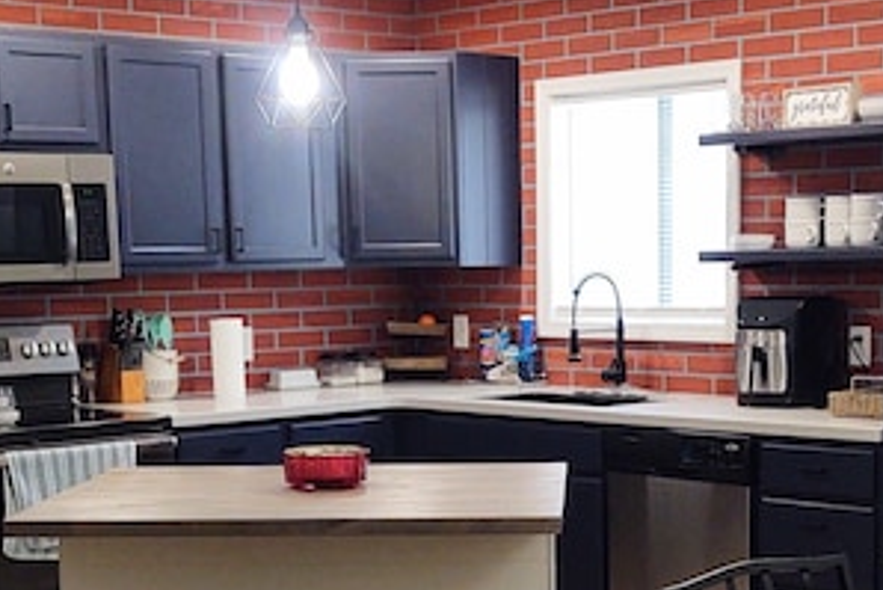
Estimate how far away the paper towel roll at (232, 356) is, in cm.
648.4
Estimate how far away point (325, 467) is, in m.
4.13
